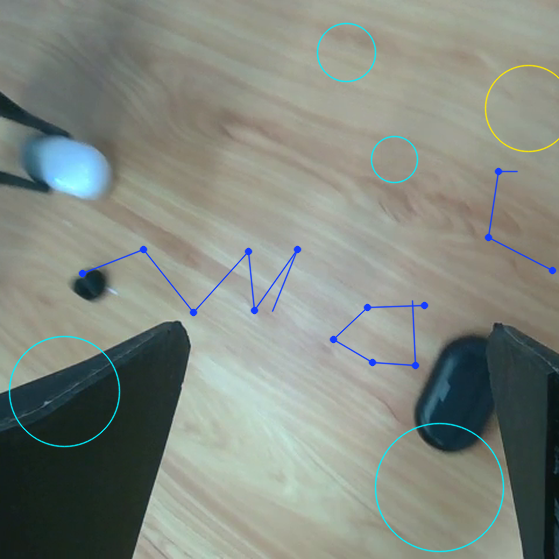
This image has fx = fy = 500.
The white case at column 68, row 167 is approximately 3.8 cm in width.
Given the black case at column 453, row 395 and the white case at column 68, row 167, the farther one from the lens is the white case.
